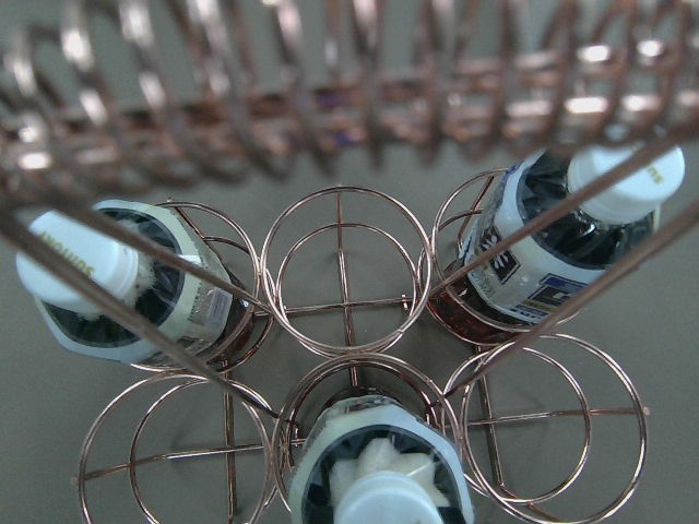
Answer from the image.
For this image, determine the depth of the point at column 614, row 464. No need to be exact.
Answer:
13 inches
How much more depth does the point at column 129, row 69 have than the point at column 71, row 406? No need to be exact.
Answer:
3 inches
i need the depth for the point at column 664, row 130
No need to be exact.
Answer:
3 inches
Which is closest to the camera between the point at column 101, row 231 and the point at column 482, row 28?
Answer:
The point at column 101, row 231
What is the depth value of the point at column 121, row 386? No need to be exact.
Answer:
14 inches
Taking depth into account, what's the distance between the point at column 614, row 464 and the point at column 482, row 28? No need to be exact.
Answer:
14 inches
